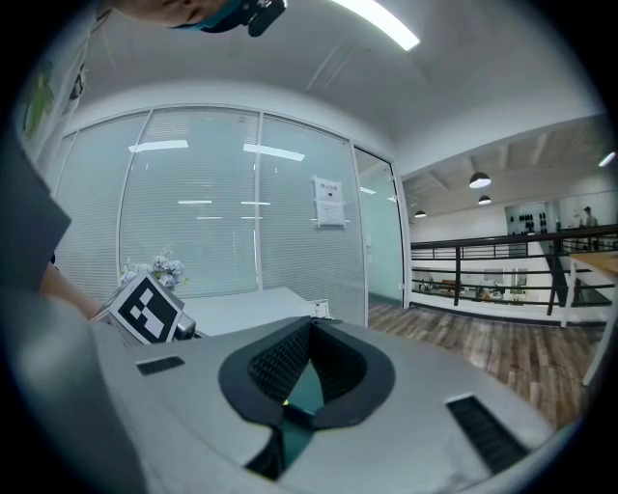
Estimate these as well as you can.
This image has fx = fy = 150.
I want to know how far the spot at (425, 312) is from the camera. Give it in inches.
67.3 in
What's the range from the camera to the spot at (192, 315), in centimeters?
55.8 cm
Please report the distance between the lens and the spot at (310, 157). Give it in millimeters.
1348 mm
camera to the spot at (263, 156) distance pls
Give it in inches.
44.5 in
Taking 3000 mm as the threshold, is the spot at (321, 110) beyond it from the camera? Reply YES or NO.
NO
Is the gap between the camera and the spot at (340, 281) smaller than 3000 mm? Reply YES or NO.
YES
